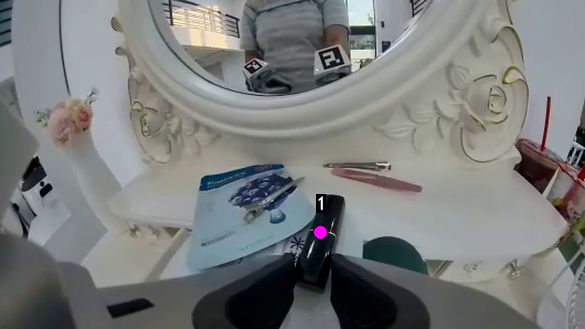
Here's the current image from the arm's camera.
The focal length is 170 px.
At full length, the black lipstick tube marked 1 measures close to 75mm.
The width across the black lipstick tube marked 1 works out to 23mm.
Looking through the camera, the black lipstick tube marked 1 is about 121mm away.
